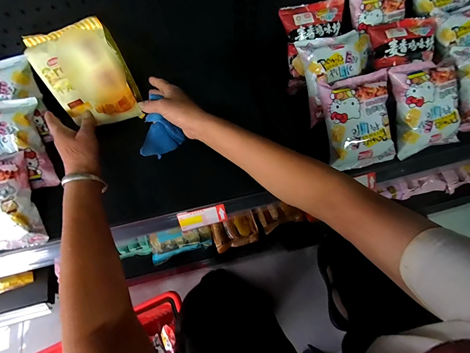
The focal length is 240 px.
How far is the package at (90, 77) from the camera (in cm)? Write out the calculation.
Edge pixels: (22, 36), (143, 116)
Actual size ≈ 29.1 cm
Apparent size = √((143 - 22)² + (116 - 36)²) = 145 px
Distance from the camera = focal length · actual size / apparent size = 240 · 29.1 / 145 = 48.2 cm
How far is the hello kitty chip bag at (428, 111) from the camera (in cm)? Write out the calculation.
Edge pixels: (414, 62), (414, 154)
Actual size ≈ 18.0 cm
Apparent size = 154 - 62 = 92 px
Distance from the camera = focal length · actual size / apparent size = 240 · 18.0 / 92 = 47.0 cm
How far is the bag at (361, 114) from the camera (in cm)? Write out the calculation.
Edge pixels: (351, 77), (366, 166)
Actual size ≈ 17.1 cm
Apparent size = √((366 - 351)² + (166 - 77)²) = 90 px
Distance from the camera = focal length · actual size / apparent size = 240 · 17.1 / 90 = 45.6 cm
